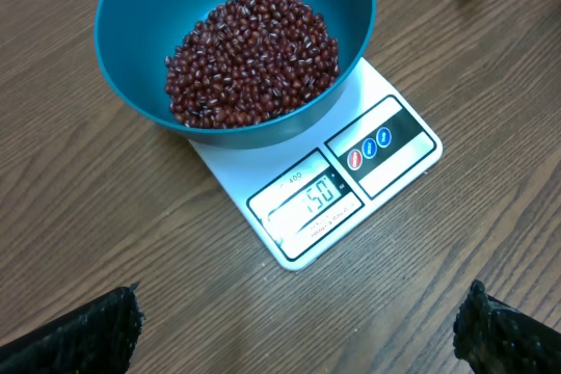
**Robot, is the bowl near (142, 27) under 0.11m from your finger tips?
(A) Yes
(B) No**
(B)

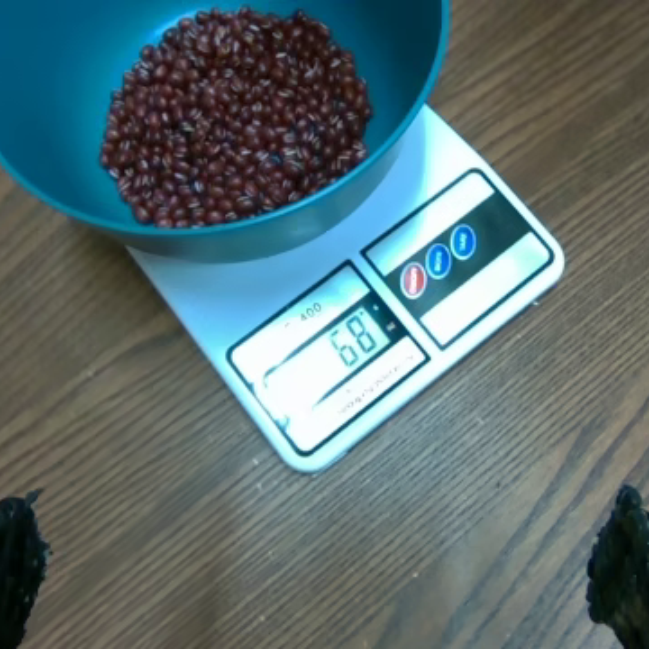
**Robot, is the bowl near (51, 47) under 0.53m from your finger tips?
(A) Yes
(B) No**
(A)

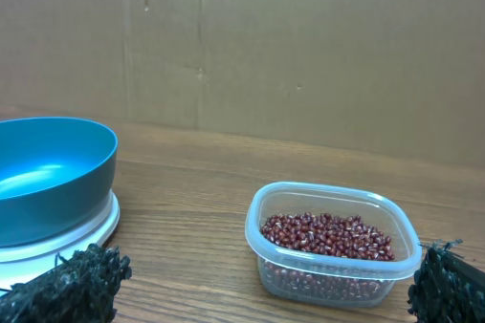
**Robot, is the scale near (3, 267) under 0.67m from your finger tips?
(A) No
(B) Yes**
(B)

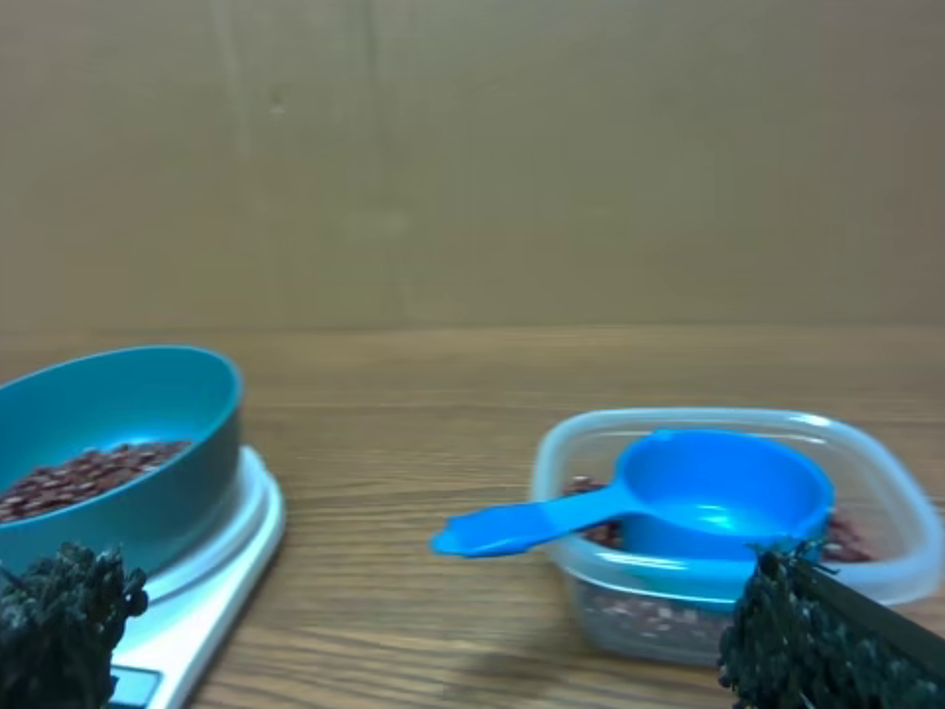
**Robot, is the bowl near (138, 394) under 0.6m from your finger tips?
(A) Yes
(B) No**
(A)

